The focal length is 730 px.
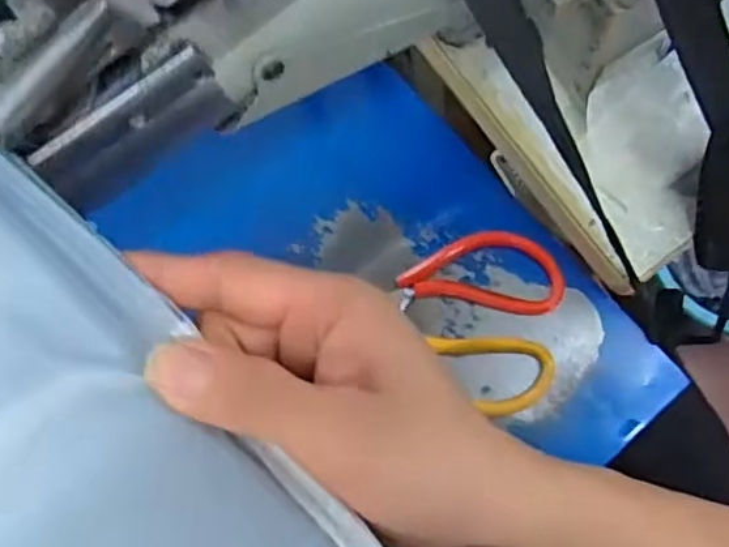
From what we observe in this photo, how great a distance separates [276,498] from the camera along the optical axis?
0.229m

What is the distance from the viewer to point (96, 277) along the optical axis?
0.813 feet

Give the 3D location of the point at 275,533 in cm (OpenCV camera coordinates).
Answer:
(-2.6, 8.0, 22.7)

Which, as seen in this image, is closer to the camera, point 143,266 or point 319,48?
point 143,266

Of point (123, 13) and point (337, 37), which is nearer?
point (123, 13)

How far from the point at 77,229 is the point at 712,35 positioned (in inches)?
10.10

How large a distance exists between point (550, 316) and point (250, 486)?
278 mm

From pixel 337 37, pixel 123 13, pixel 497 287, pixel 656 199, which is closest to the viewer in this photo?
pixel 123 13

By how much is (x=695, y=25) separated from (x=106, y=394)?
10.41 inches

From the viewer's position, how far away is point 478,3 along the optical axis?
0.937ft

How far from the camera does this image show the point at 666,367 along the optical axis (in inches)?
17.21

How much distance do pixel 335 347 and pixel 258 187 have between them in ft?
1.002

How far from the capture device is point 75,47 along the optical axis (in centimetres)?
24.1

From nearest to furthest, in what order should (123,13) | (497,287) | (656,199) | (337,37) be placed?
1. (123,13)
2. (337,37)
3. (656,199)
4. (497,287)

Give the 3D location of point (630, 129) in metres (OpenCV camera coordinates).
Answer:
(0.152, -0.082, 0.398)

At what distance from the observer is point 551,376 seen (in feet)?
1.477

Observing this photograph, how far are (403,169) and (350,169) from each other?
3.6 centimetres

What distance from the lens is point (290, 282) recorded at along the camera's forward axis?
0.824 feet

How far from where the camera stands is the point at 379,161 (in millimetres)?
526

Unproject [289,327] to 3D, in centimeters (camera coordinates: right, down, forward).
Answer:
(-2.3, 1.9, 25.2)

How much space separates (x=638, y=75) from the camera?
0.386 metres
